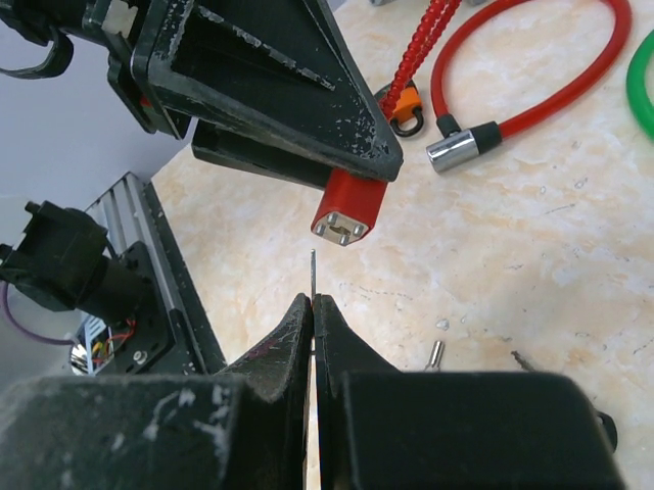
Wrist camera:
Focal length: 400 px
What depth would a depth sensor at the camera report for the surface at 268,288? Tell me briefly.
About 0.390 m.
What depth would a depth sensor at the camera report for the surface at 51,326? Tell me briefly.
About 0.512 m.
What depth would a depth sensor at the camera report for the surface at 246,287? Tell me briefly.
About 0.404 m.
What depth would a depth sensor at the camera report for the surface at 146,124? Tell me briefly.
About 0.152 m.
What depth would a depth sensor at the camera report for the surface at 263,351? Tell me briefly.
About 0.091 m.
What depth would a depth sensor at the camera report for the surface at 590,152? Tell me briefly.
About 0.301 m.
